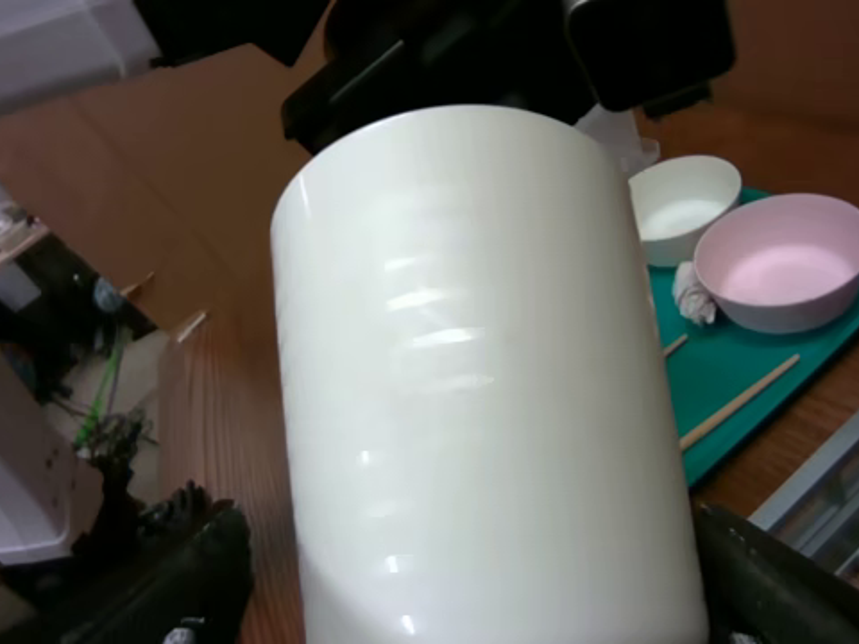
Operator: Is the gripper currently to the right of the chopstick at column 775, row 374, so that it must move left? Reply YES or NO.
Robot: NO
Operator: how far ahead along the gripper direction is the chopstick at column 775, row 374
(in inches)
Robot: Looking down the gripper's axis, the fingertips are behind the chopstick at column 775, row 374 by 11.1 in.
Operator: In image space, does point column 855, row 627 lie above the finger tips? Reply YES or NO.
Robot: NO.
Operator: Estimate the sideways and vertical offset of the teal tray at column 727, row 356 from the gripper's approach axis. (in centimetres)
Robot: The alignment correction needed for the teal tray at column 727, row 356 in the gripper frame is 19.6 cm right and 13.6 cm down.
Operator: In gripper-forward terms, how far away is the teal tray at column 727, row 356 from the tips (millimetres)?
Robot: The forward distance from the fingertips along the tool axis to the teal tray at column 727, row 356 is 316 mm.
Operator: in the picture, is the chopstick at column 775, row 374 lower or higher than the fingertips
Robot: In the picture, the chopstick at column 775, row 374 appears higher than the fingertips.
